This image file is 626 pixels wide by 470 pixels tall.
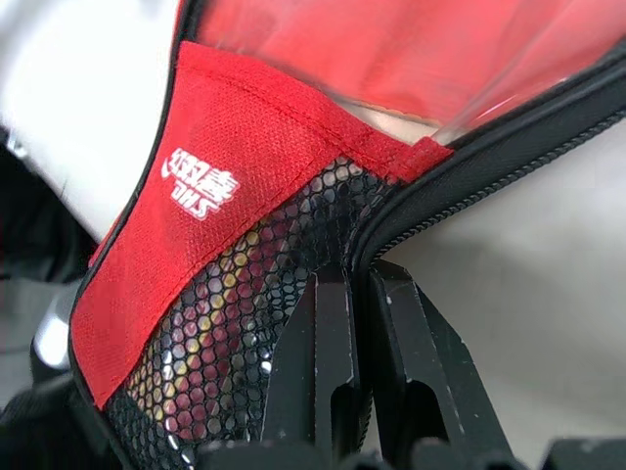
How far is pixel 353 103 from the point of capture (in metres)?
0.111

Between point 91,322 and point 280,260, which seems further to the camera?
point 91,322

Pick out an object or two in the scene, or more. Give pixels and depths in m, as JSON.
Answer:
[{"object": "small white logo", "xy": [201, 184], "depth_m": 0.118}]

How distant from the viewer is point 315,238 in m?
0.100

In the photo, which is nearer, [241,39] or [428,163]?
[428,163]

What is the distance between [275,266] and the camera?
10.4 centimetres

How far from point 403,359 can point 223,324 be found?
0.061 metres

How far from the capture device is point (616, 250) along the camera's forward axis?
90 millimetres

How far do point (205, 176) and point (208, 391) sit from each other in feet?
0.204

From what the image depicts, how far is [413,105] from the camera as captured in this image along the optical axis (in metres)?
0.101

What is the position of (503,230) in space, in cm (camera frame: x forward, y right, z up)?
(9.8, 5.0, 0.1)

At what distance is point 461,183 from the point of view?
80mm

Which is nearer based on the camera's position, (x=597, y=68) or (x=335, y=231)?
(x=597, y=68)

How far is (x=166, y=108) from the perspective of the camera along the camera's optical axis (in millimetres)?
138

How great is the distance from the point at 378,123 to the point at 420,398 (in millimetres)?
72

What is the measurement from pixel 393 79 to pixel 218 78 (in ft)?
0.181

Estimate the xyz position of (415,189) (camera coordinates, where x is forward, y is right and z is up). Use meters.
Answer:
(0.082, 0.023, 0.010)

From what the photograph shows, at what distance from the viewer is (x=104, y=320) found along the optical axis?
14.4 centimetres
